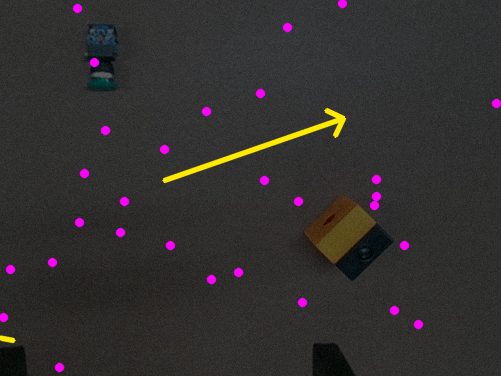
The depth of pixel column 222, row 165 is 25.4 inches.
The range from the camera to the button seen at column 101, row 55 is 23.0 inches.
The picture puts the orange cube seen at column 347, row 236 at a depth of 23.4 inches.
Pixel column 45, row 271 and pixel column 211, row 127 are 11.8 inches apart.
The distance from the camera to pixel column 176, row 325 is 26.5 inches.
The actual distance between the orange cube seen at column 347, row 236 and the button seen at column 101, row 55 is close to 14.7 inches.
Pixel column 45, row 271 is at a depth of 25.4 inches.
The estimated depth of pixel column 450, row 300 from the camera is 27.6 inches.
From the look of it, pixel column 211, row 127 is 25.1 inches from the camera.
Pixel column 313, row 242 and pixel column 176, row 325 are 9.0 inches apart.
